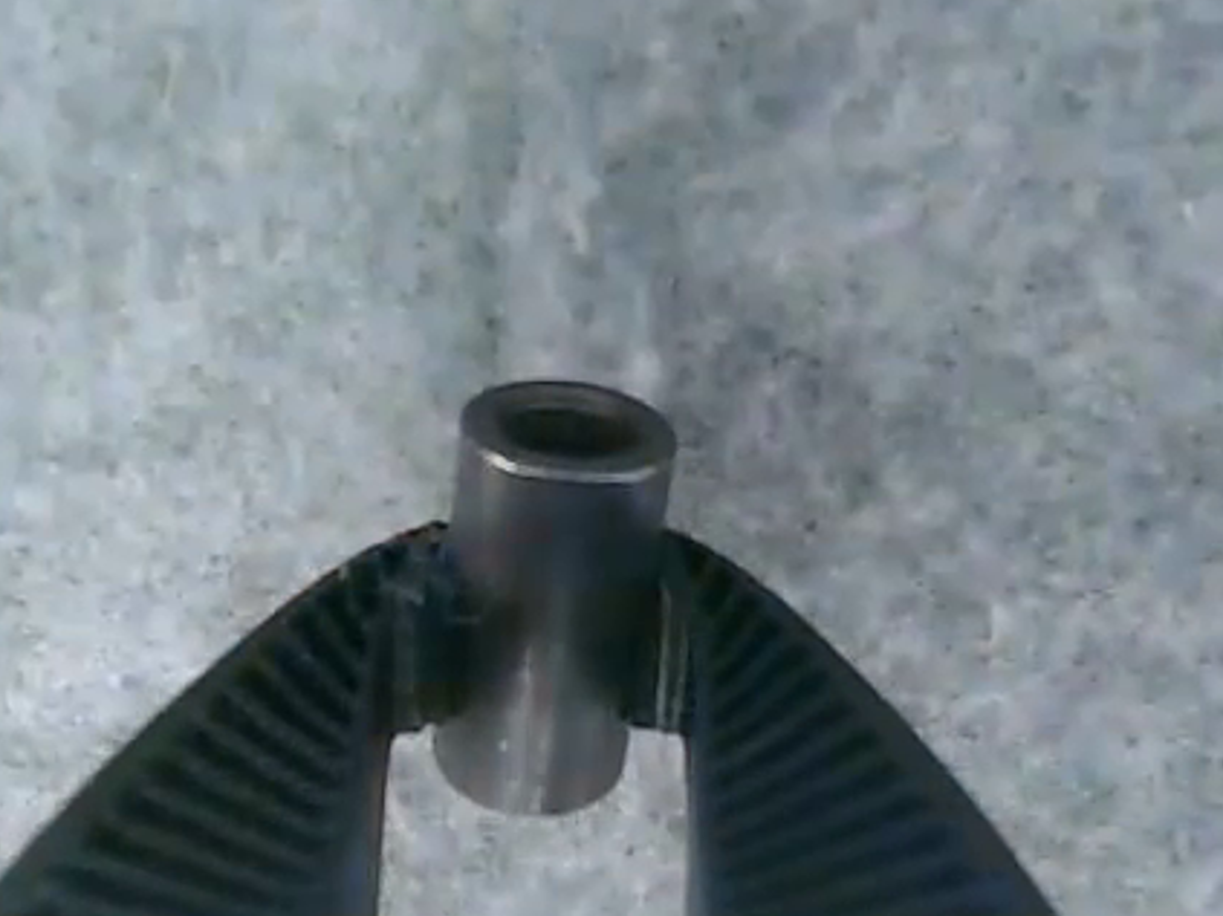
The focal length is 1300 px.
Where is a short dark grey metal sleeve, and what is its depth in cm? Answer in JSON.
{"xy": [562, 460], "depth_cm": 10.8}
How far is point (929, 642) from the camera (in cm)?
14.0
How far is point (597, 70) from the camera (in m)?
0.127
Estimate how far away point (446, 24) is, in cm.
12.6
